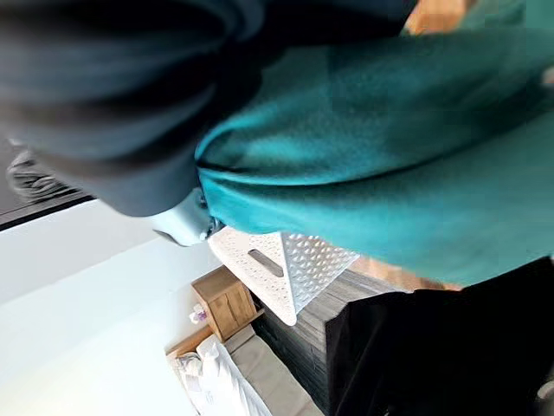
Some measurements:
The straight-line distance between the surface at (546, 72) and the surface at (108, 153) is 14.9 cm.
The z-distance from the camera to the surface at (207, 211) is 14.0 cm.
Seen from the camera, the surface at (164, 53) lies at a depth of 7.3 cm.
When the surface at (209, 229) and the surface at (108, 153) are compared by camera distance, the farther is the surface at (209, 229).
